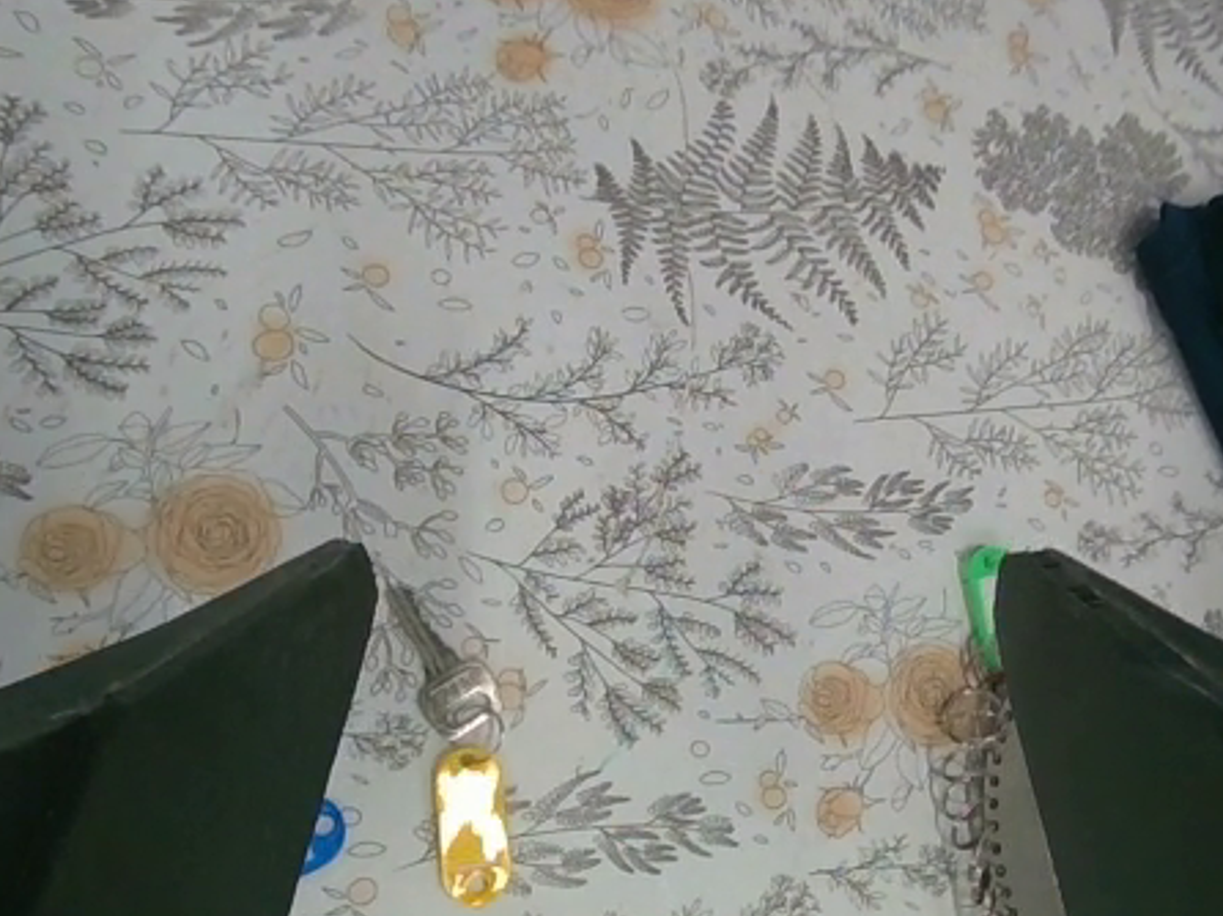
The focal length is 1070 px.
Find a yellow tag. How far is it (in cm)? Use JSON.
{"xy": [470, 780], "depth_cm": 34.1}
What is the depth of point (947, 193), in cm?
46.2
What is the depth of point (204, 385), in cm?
34.5
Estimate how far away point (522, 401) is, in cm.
37.9
